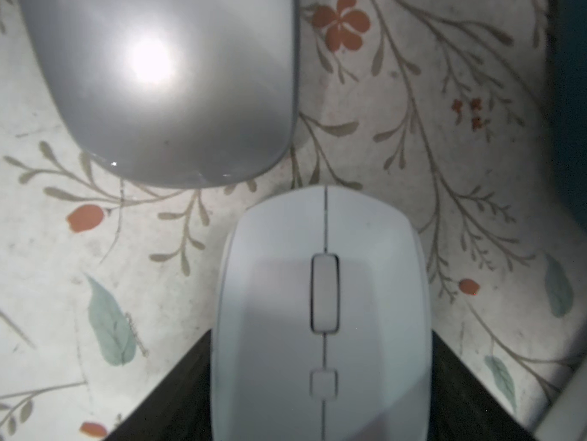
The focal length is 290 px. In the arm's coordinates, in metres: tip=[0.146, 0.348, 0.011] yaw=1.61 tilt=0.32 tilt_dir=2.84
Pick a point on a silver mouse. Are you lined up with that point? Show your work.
Silver mouse: at (157, 62)
Going straight down, the gripper lands at: (326, 339)
Error right in the picture ≈ -0.039 m
Error up in the picture ≈ 0.079 m
Picture right, in the arm's axes = (cos(yaw), sin(yaw)) = (cos(1.61), sin(1.61)) = (-0.039, 0.999)
Picture up, in the arm's axes = (-sin(yaw), cos(yaw)) = (-0.999, -0.039)
Move = error right × picture right + error up × picture up = -0.039 × (-0.039, 0.999) + 0.079 × (-0.999, -0.039) = (-0.077, -0.042) m
New position = tip + move = (0.146, 0.348) + (-0.077, -0.042) = (0.069, 0.306) m
Distance to move = √((-0.077)² + (-0.042)²) = 0.088 m
Lined up (within 0.02 m)? 0.088 ≥ 0.02, so no
